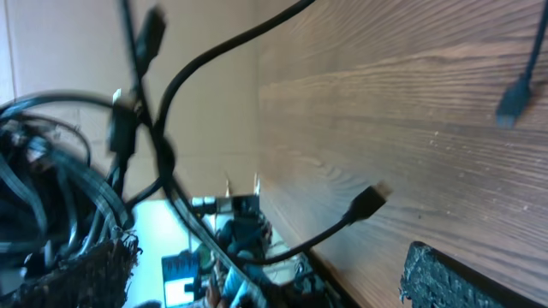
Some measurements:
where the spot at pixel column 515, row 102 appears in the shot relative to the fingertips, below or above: Above
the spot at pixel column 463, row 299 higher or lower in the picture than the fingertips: Lower
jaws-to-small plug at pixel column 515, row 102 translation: Right by 190 millimetres, up by 17 millimetres, forward by 143 millimetres
